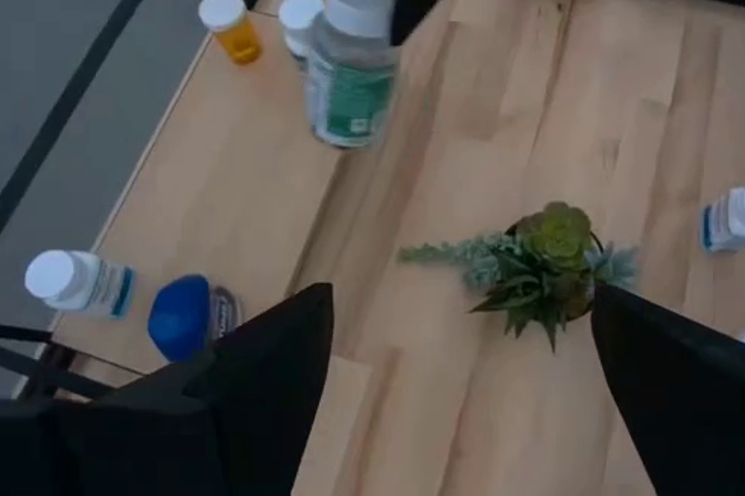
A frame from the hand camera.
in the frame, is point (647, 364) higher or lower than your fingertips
Lower.

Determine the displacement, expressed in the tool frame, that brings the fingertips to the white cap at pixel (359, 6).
Left by 2.1 inches / up by 3.1 inches / forward by 9.1 inches.

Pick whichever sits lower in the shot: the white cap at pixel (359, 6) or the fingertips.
The fingertips.

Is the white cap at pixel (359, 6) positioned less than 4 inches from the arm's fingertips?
No.

